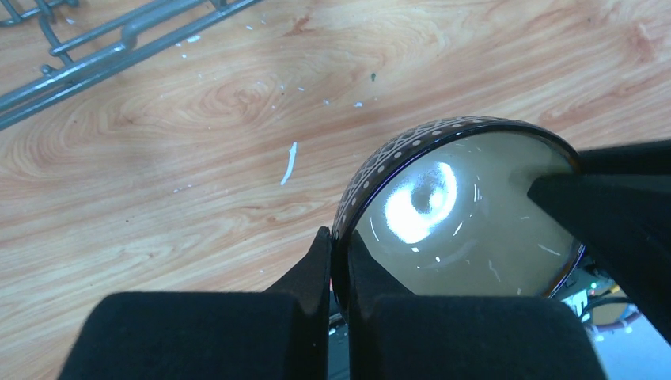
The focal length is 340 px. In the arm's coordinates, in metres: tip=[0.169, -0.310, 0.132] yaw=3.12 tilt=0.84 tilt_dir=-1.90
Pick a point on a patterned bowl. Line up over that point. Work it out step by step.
Patterned bowl: at (455, 231)
Going straight down, the gripper lands at: (291, 204)
Gap right in the picture ≈ 0.063 m
Gap up in the picture ≈ -0.002 m
Picture right, in the arm's axes = (cos(yaw), sin(yaw)) = (cos(3.12), sin(3.12)) = (-1.000, 0.022)
Picture up, in the arm's axes = (-sin(yaw), cos(yaw)) = (-0.022, -1.000)
Move = gap right × picture right + gap up × picture up = 0.063 × (-1.000, 0.022) + (-0.002) × (-0.022, -1.000) = (-0.063, 0.003) m
Target = tip + move = (0.169, -0.310) + (-0.063, 0.003) = (0.106, -0.307) m
Length of the move = √((-0.063)² + 0.003²) = 0.063 m
Lined up before the move (within 0.02 m)? 0.063 ≥ 0.02, so no
